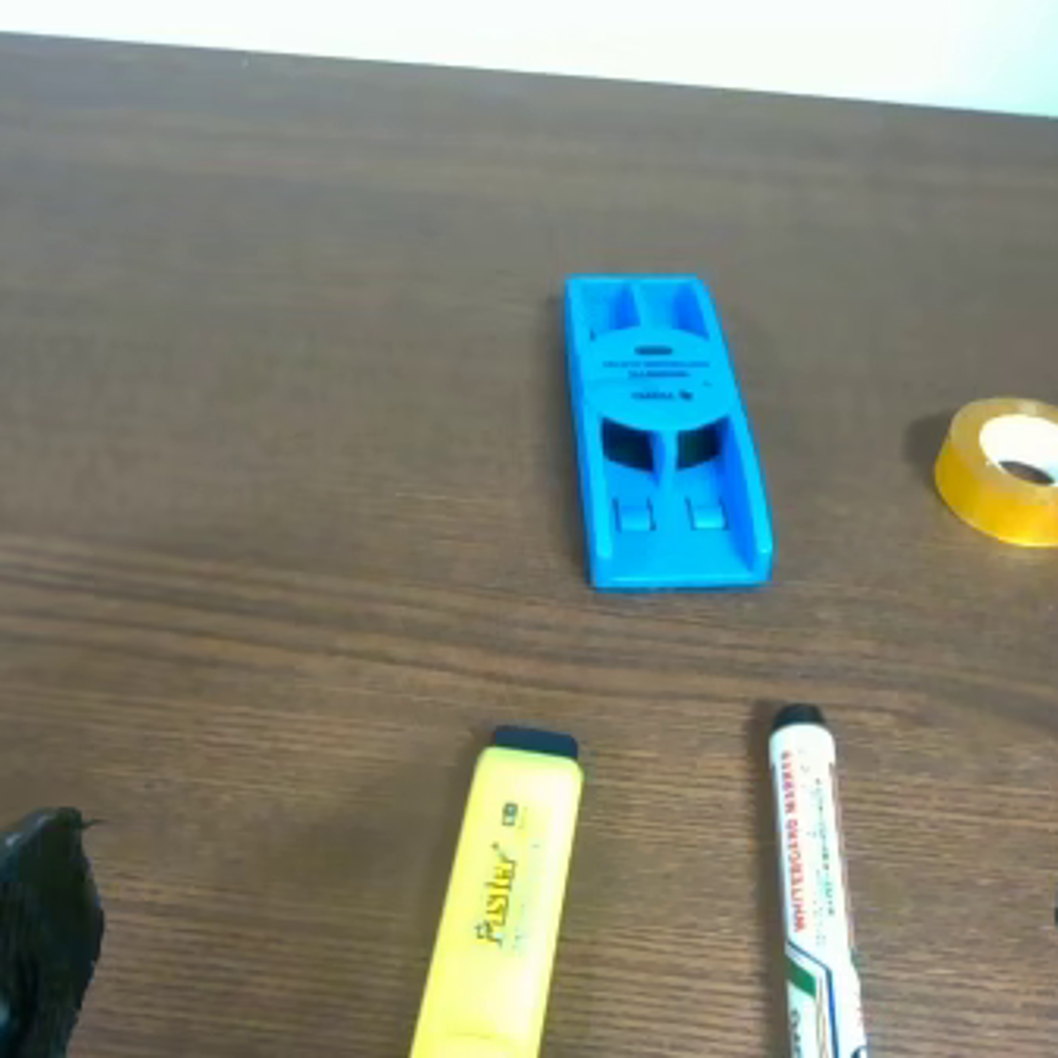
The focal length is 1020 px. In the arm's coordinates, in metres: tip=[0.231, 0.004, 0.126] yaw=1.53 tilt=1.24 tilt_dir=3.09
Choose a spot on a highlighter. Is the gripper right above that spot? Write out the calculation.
Highlighter: pixel (497, 930)
Spot straight below the gripper: below the image
Error right in the image ≈ -0.013 m
Error up in the image ≈ 0.048 m
Image right, in the arm's axes = (cos(yaw), sin(yaw)) = (cos(1.53), sin(1.53)) = (0.041, 0.999)
Image up, in the arm's axes = (-sin(yaw), cos(yaw)) = (-0.999, 0.041)
Move = error right · image right + error up · image up = -0.013 · (0.041, 0.999) + 0.048 · (-0.999, 0.041) = (-0.048, -0.011) m
New position = tip + move = (0.231, 0.004) + (-0.048, -0.011) = (0.183, -0.007) m
Distance to move = √((-0.048)² + (-0.011)²) = 0.049 m
Lined up (within 0.02 m)? 0.049 ≥ 0.02, so no
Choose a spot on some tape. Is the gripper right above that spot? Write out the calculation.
Tape: pixel (1034, 472)
Spot straight below the gripper: below the image
Error right in the image ≈ 0.154 m
Error up in the image ≈ 0.206 m
Image right, in the arm's axes = (cos(yaw), sin(yaw)) = (cos(1.53), sin(1.53)) = (0.041, 0.999)
Image up, in the arm's axes = (-sin(yaw), cos(yaw)) = (-0.999, 0.041)
Move = error right · image right + error up · image up = 0.154 · (0.041, 0.999) + 0.206 · (-0.999, 0.041) = (-0.199, 0.162) m
New position = tip + move = (0.231, 0.004) + (-0.199, 0.162) = (0.032, 0.166) m
Distance to move = √((-0.199)² + 0.162²) = 0.257 m
Lined up (within 0.02 m)? 0.257 ≥ 0.02, so no
